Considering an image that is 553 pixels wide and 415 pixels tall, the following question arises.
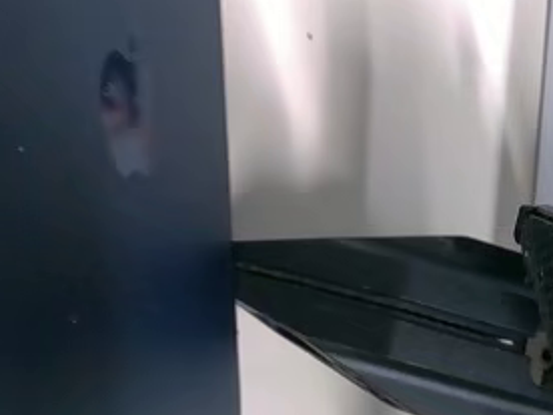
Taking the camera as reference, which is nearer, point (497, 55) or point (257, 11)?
point (257, 11)

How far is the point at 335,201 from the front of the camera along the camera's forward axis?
167mm

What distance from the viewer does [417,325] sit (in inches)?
5.03

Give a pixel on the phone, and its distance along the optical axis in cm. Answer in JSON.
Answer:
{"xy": [41, 121], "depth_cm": 7.7}

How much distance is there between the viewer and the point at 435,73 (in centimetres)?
20.0

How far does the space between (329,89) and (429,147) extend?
1.66 inches

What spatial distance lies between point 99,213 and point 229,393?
0.05m

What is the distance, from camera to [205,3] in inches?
4.79

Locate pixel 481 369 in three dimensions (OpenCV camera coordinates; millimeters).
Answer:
(31, 25, 128)

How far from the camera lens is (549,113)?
24.1 cm

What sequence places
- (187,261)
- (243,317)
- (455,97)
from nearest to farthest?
1. (187,261)
2. (243,317)
3. (455,97)

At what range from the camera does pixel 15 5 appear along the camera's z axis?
0.07m

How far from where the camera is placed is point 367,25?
0.578ft

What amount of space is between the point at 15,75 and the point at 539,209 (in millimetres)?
68

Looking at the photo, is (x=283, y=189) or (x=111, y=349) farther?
(x=283, y=189)

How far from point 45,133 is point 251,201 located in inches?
2.73

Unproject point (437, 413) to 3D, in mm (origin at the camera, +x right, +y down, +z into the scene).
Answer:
(26, 33, 134)

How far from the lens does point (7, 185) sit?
0.07 meters
